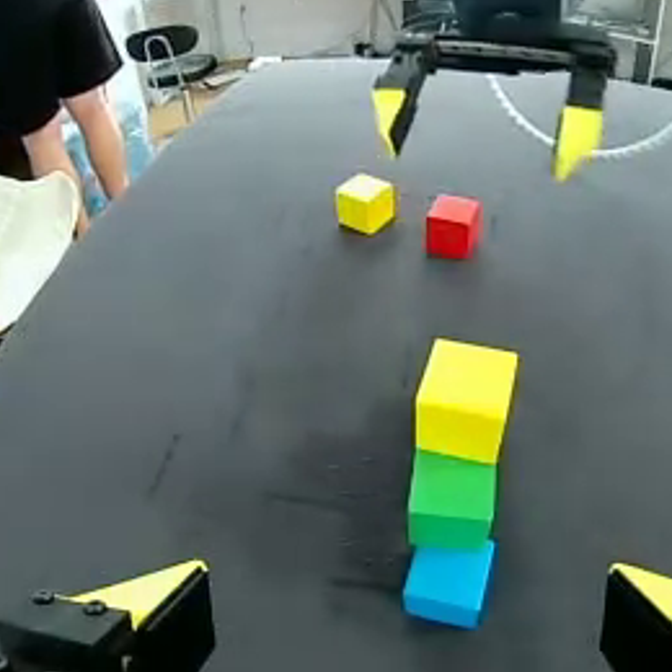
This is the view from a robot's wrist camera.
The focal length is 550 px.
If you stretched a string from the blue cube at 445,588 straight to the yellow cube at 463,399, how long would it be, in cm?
7.5 cm.
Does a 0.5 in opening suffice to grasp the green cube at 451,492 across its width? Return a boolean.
False
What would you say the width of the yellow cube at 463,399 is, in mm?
32 mm.
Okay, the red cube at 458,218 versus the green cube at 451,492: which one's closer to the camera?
The green cube.
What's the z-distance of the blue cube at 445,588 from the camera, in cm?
19.7 cm.
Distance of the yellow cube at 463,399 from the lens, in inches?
7.2 in.
